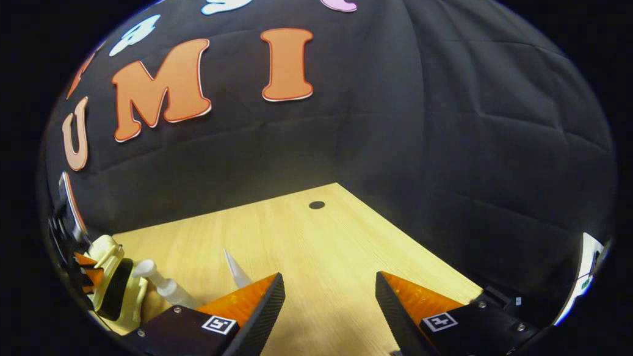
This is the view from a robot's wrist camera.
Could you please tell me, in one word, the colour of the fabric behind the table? Black
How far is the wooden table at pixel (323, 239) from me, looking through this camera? 46.7 cm
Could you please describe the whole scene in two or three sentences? A gripper with two dark-edged orange fingers reaches over a light wooden table, seen through a wide, rounded lens. A few pale items, including a white pointed one, sit on the left side of the table. Behind it hangs black fabric decorated with large letters, including U, M and I.
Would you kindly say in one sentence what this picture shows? It shows a gripper's view of a wooden table with a few pale objects on the left, in front of dark fabric with letters on it.
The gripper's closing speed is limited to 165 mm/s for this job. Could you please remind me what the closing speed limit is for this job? 165 mm/s
